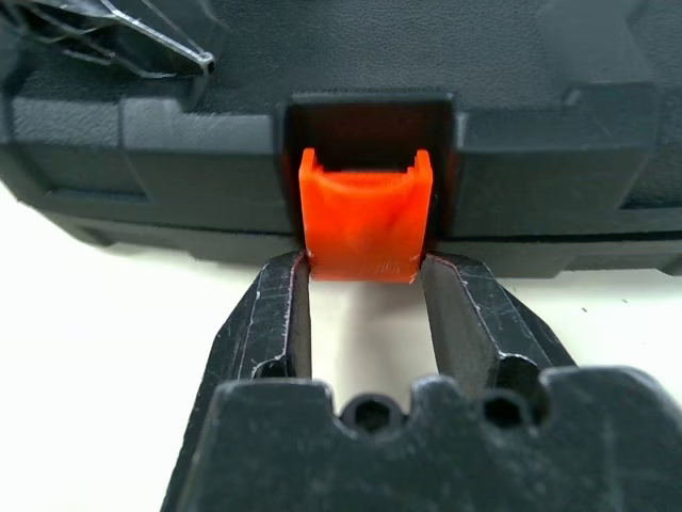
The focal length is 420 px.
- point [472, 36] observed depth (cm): 9.0
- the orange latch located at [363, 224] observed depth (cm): 9.0
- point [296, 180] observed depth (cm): 9.0
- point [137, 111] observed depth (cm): 8.5
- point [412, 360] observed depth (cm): 11.4
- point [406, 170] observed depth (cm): 9.0
